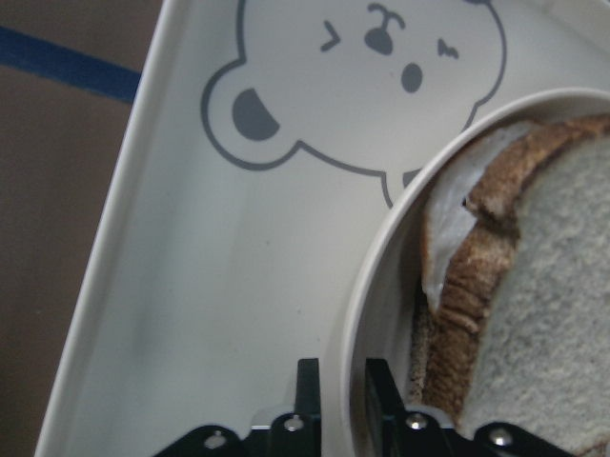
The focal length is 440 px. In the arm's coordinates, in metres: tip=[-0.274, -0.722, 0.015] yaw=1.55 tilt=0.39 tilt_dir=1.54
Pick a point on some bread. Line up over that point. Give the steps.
Bread: pixel (519, 347)
Spot straight below the gripper: (341, 388)
Error right in the image ~ 0.047 m
Error up in the image ~ 0.020 m
Image right, in the arm's axes = (cos(yaw), sin(yaw)) = (cos(1.55), sin(1.55)) = (0.021, 1.000)
Image up, in the arm's axes = (-sin(yaw), cos(yaw)) = (-1.000, 0.021)
Move = error right * image right + error up * image up = 0.047 * (0.021, 1.000) + 0.020 * (-1.000, 0.021) = (-0.019, 0.047) m
Goal = tip + move = (-0.274, -0.722) + (-0.019, 0.047) = (-0.293, -0.675) m
Distance to move = sqrt((-0.019)**2 + 0.047**2) = 0.051 m
Lined up already (within 0.02 m)? 0.051 >= 0.02, so no
